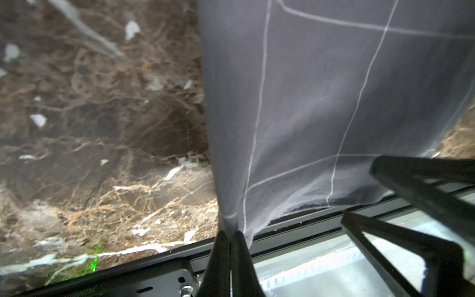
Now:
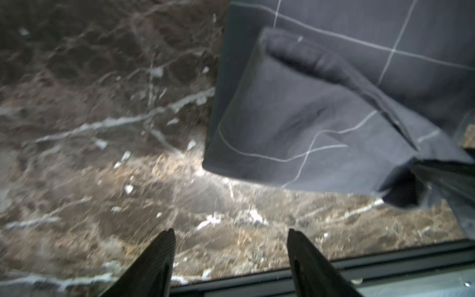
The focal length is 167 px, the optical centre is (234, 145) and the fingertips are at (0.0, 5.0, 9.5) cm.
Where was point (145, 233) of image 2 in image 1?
[89, 193]
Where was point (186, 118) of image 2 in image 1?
out of view
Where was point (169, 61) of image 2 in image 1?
out of view
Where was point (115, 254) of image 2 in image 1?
[51, 228]
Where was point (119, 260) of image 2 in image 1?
[60, 235]
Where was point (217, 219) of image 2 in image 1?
[193, 163]
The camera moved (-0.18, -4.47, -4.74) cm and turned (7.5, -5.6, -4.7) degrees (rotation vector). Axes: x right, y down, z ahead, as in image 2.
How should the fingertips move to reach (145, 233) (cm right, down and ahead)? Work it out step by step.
Same point in image 1: (89, 193)
Lens distortion: small
Without the rotation = (89, 193) rotated by (-7.5, 5.6, 4.7) degrees = (106, 202)
Disparity in x = 106 - 145 = -39 px
Pixels from centre = 106 - 234 = -128 px
Depth = (focal length * move right - pixels from centre * move ahead) / disparity = (167 * (-0.18) - (-128) * (-4.74)) / (-39) = (-30.06 - 606.72) / (-39) = -636.78 / (-39) = 16.3 cm
Right of the camera: about -8.8 cm
Down from the camera: about 8.1 cm
Offset = (right, down, depth) - fingertips = (-8.8, 8.1, 16.3) - (0.0, 5.0, 9.5) = (-8.8, 3.1, 6.8) cm
Between the fingers? no
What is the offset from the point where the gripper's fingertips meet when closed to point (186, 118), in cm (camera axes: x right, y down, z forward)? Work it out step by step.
Same point in image 1: out of view, so can't triangulate
Depth: about 13.2 cm
Right of the camera = (x - centre x) * depth / focal length = (186 - 234) * 13.2 / 167 = -3.8 cm
Down from the camera = (y - centre y) * depth / focal length = (118 - 145) * 13.2 / 167 = -2.1 cm
Offset = (right, down, depth) - fingertips = (-3.8, -2.1, 13.2) - (0.0, 5.0, 9.5) = (-3.8, -7.1, 3.7) cm
Between the fingers? no
